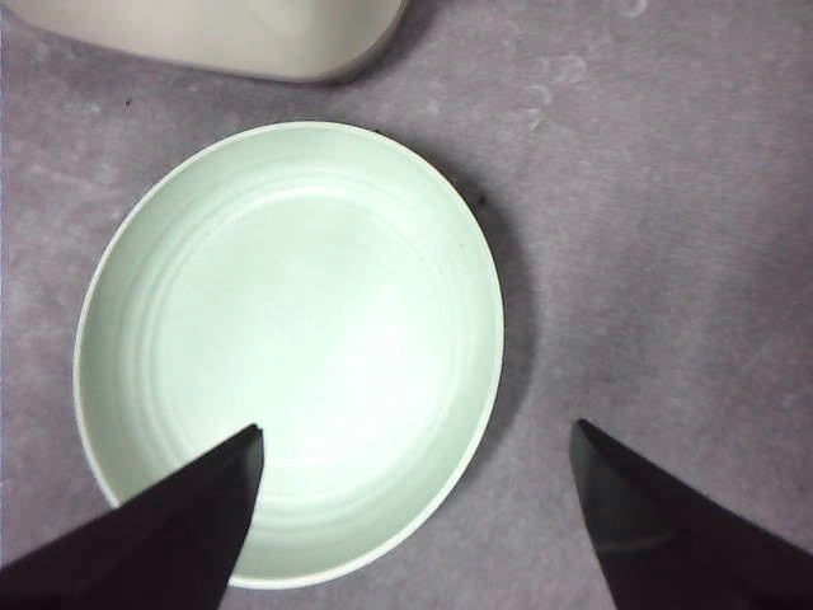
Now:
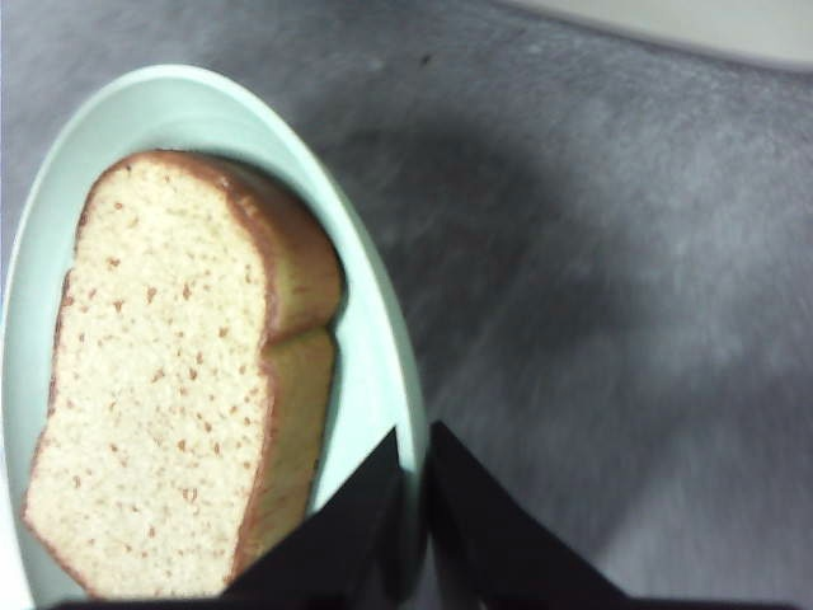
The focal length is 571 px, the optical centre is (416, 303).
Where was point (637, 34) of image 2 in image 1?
[232, 71]
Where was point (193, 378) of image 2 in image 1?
out of view
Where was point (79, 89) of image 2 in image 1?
out of view
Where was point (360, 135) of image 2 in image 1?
[88, 151]
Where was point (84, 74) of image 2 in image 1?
out of view
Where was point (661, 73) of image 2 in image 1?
[261, 93]
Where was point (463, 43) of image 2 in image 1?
[150, 87]
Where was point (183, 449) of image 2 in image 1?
out of view
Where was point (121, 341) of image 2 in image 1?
out of view
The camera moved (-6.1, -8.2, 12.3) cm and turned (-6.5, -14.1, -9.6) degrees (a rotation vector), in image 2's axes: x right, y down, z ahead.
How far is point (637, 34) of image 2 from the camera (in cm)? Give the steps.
Same point in image 1: (232, 71)
Lens distortion: small
With the camera's turn undone = (232, 71) rotated by (6.5, 14.1, 9.6) degrees = (419, -14)
Disparity in x = 419 - 637 = -218 px
Pixels from centre = 419 - 416 = 3 px
Depth = (focal length * move right - pixels from centre * move ahead) / disparity = (571 * (-6.1) - 3 * 12.3) / (-218) = (-3483.1 - 36.9) / (-218) = -3520 / (-218) = 16.1 cm
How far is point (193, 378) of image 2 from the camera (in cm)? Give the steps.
Same point in image 1: out of view, so can't triangulate
Depth by eye: about 14.1 cm
